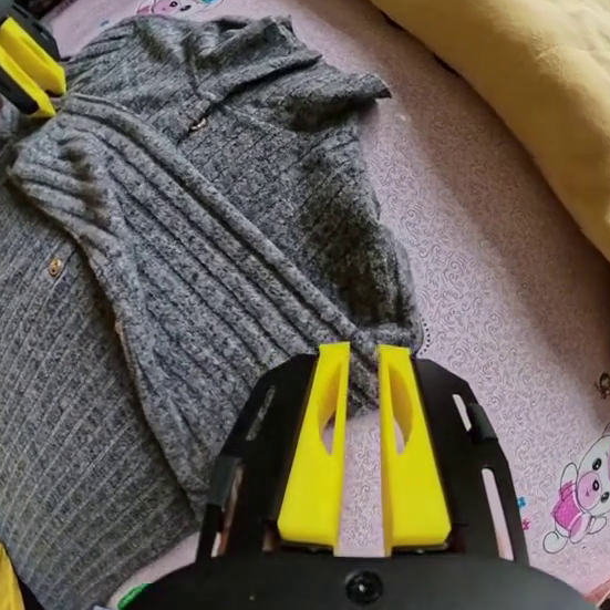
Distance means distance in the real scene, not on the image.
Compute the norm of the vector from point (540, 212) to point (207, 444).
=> 12.9 inches
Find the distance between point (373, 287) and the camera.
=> 7.6 inches
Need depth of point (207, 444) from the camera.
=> 8.3 inches
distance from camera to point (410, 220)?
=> 8.6 inches
